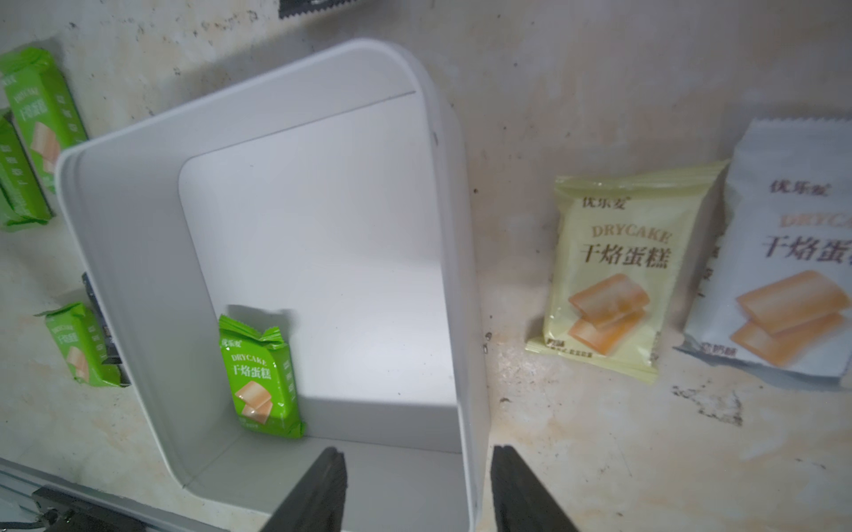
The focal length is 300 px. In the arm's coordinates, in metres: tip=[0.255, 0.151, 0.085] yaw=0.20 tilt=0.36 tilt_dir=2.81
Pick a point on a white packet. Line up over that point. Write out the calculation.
White packet: pixel (770, 313)
Where the gripper would land: (463, 341)
Gap right in the picture ~ 0.111 m
Gap up in the picture ~ 0.035 m
Picture right, in the arm's axes = (cos(yaw), sin(yaw)) = (cos(0.20), sin(0.20)) = (0.980, 0.199)
Picture up, in the arm's axes = (-sin(yaw), cos(yaw)) = (-0.199, 0.980)
Move = gap right * picture right + gap up * picture up = 0.111 * (0.980, 0.199) + 0.035 * (-0.199, 0.980) = (0.102, 0.056) m
Target = tip + move = (0.255, 0.151) + (0.102, 0.056) = (0.357, 0.207) m
Distance to move = sqrt(0.102**2 + 0.056**2) = 0.116 m
Lined up before moving (within 0.02 m)? 0.116 >= 0.02, so no
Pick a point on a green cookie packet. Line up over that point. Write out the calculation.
Green cookie packet: pixel (255, 353)
Where the gripper would land: (463, 341)
Gap right in the picture ~ -0.125 m
Gap up in the picture ~ -0.019 m
Picture right, in the arm's axes = (cos(yaw), sin(yaw)) = (cos(0.20), sin(0.20)) = (0.980, 0.199)
Picture up, in the arm's axes = (-sin(yaw), cos(yaw)) = (-0.199, 0.980)
Move = gap right * picture right + gap up * picture up = -0.125 * (0.980, 0.199) + (-0.019) * (-0.199, 0.980) = (-0.119, -0.043) m
Target = tip + move = (0.255, 0.151) + (-0.119, -0.043) = (0.136, 0.108) m
Distance to move = sqrt((-0.119)**2 + (-0.043)**2) = 0.127 m
Lined up before moving (within 0.02 m)? 0.127 >= 0.02, so no
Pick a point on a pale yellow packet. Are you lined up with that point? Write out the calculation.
Pale yellow packet: pixel (628, 218)
Where the gripper would land: (463, 341)
Gap right in the picture ~ 0.062 m
Gap up in the picture ~ 0.064 m
Picture right, in the arm's axes = (cos(yaw), sin(yaw)) = (cos(0.20), sin(0.20)) = (0.980, 0.199)
Picture up, in the arm's axes = (-sin(yaw), cos(yaw)) = (-0.199, 0.980)
Move = gap right * picture right + gap up * picture up = 0.062 * (0.980, 0.199) + 0.064 * (-0.199, 0.980) = (0.048, 0.075) m
Target = tip + move = (0.255, 0.151) + (0.048, 0.075) = (0.303, 0.226) m
Distance to move = sqrt(0.048**2 + 0.075**2) = 0.089 m
Lined up (within 0.02 m)? 0.089 >= 0.02, so no
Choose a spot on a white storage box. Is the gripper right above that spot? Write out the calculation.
White storage box: pixel (279, 204)
Where the gripper would land: (463, 341)
Gap right in the picture ~ -0.107 m
Gap up in the picture ~ 0.065 m
Picture right, in the arm's axes = (cos(yaw), sin(yaw)) = (cos(0.20), sin(0.20)) = (0.980, 0.199)
Picture up, in the arm's axes = (-sin(yaw), cos(yaw)) = (-0.199, 0.980)
Move = gap right * picture right + gap up * picture up = -0.107 * (0.980, 0.199) + 0.065 * (-0.199, 0.980) = (-0.118, 0.042) m
Target = tip + move = (0.255, 0.151) + (-0.118, 0.042) = (0.137, 0.193) m
Distance to move = sqrt((-0.118)**2 + 0.042**2) = 0.125 m
Lined up (within 0.02 m)? 0.125 >= 0.02, so no
